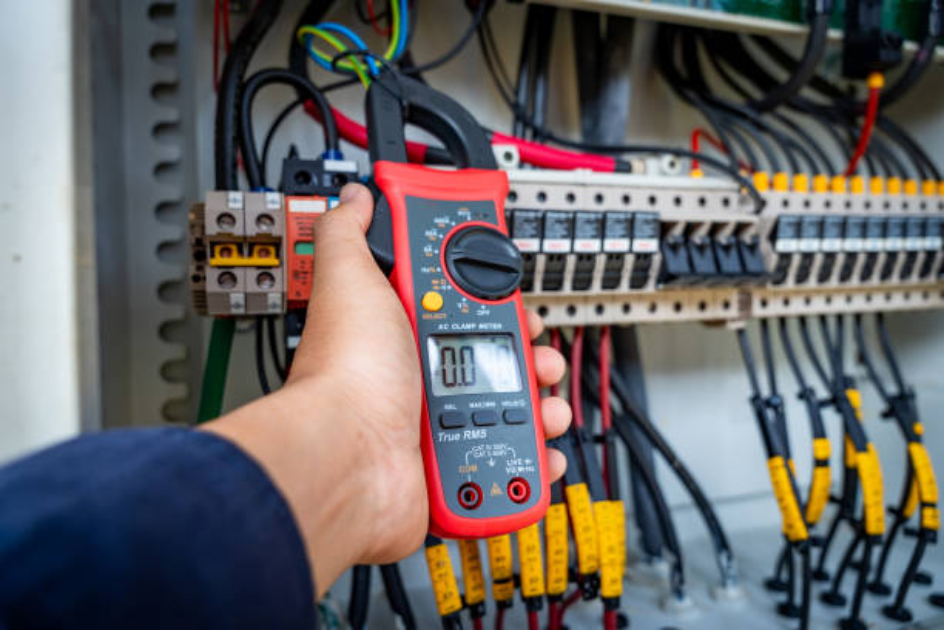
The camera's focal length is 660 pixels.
estimated depth of the surface at 155,199 ... 41 centimetres
depth of the red wire seen at 523,147 ... 39 centimetres
more distant: the rotary selector dial or the black wire seen at 619,147 ... the black wire
the terminal block seen at 238,254 rearward offset from the surface at 39,260 ... 10 centimetres
deeper object, the surface at 40,44 vs the surface at 898,199 ... the surface at 898,199
Euclidean distance the black wire seen at 619,147 to the rotary selector dial seen at 483,263 ... 19 centimetres
